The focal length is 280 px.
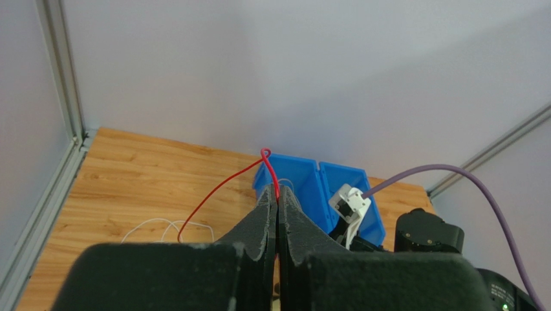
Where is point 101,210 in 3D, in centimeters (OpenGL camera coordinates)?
(-38.0, -11.3, -58.9)

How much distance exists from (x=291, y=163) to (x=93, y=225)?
469 millimetres

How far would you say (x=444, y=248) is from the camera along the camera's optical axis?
28.7 centimetres

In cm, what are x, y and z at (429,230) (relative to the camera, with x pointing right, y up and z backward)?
(16.4, -8.0, -30.5)

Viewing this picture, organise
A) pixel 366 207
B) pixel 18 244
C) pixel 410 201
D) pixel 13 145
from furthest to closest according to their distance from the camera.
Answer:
pixel 410 201 > pixel 18 244 > pixel 13 145 > pixel 366 207

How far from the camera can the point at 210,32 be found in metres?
0.55

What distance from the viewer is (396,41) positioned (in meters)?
0.60

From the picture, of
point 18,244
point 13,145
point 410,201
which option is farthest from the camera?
point 410,201

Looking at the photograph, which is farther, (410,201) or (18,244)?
(410,201)

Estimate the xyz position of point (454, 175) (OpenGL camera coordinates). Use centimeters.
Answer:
(64.1, -6.6, -101.8)

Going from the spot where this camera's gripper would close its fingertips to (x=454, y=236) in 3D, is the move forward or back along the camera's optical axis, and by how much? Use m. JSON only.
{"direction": "forward", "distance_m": 0.145}

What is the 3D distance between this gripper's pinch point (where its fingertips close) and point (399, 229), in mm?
223

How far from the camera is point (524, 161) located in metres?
0.83

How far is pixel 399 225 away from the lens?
31.8 centimetres

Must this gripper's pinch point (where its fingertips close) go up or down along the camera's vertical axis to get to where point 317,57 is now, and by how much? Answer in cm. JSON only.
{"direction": "up", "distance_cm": 24.1}

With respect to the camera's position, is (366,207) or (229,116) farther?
(229,116)

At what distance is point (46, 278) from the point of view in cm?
48.5

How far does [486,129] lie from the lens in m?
0.85

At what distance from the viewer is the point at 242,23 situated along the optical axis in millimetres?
546

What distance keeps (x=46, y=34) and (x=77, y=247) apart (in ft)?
1.30

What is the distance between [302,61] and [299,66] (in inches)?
0.55

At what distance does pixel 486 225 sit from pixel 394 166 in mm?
340

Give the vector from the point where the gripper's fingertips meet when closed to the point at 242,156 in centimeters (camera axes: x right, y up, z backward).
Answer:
(-11.0, 2.3, -68.5)

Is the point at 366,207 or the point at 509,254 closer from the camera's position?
the point at 366,207

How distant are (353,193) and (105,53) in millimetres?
561

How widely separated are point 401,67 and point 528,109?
1.515 ft

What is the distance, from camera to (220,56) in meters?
0.59
